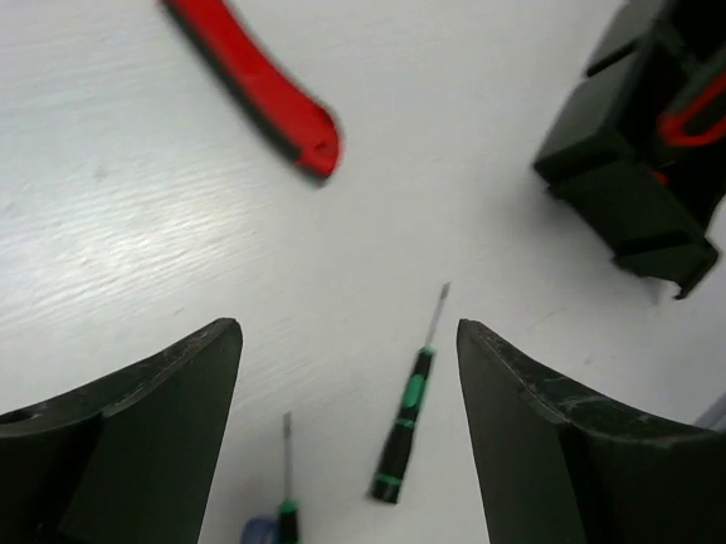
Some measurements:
Does the photo show a black-green screwdriver?
Yes.
How far off is pixel (287, 14) from whoever took this picture? Tell me briefly.
The camera is 32.2 cm from pixel (287, 14).
Estimate the distance that separates pixel (540, 48) and pixel (551, 317). Tell me briefly.
roughly 22.9 cm
